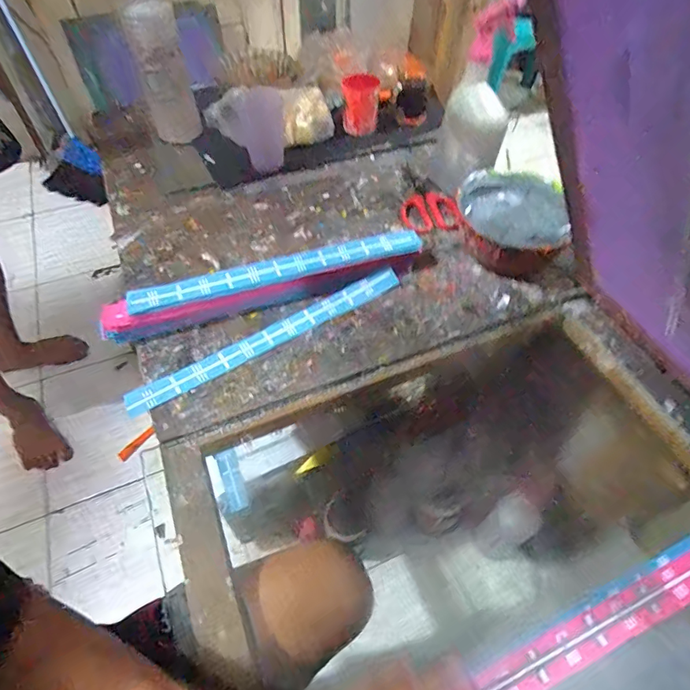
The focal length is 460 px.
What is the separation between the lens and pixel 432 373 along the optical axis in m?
0.58

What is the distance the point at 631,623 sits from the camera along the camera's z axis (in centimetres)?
40.7

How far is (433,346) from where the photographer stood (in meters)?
0.60

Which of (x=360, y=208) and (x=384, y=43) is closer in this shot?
(x=360, y=208)

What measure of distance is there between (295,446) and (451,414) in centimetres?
19.7

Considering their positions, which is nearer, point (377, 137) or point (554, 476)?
point (554, 476)

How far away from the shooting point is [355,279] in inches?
25.64

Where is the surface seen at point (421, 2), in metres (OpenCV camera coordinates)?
(0.153, -0.687, 0.914)

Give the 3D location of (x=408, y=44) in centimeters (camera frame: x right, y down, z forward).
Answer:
(13.4, -63.9, 96.8)

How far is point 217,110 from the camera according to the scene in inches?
32.17

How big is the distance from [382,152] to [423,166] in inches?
3.77

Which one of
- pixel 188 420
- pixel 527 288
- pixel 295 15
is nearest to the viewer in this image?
pixel 188 420

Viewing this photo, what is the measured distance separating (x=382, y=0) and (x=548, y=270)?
0.69m

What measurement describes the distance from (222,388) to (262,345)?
0.08 metres

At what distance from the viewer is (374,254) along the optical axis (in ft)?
2.10

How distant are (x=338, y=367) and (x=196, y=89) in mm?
799

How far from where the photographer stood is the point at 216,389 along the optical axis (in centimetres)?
54.5

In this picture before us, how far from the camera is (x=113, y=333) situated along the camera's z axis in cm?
56.0

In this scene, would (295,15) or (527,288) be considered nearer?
(527,288)

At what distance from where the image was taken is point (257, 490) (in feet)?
1.74

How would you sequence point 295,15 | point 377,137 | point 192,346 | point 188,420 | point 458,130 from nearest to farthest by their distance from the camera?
point 188,420 → point 192,346 → point 458,130 → point 377,137 → point 295,15

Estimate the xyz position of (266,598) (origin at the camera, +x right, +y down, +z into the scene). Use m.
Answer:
(-0.087, 0.279, 0.501)

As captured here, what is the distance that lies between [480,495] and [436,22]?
0.93 m
